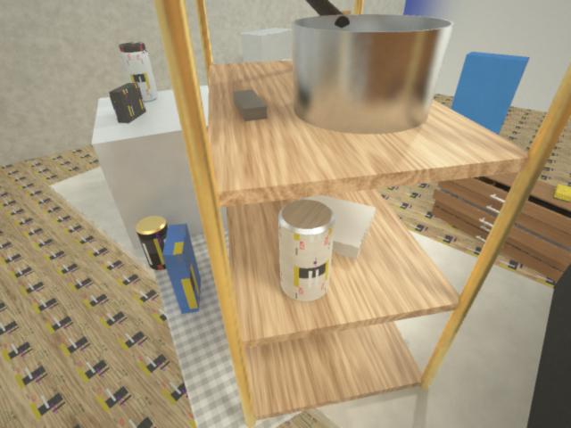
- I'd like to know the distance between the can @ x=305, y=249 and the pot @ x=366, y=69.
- about 19.3 centimetres
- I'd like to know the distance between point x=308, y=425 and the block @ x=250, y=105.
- about 122.2 centimetres
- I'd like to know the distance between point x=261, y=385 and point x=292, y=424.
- about 81.6 centimetres
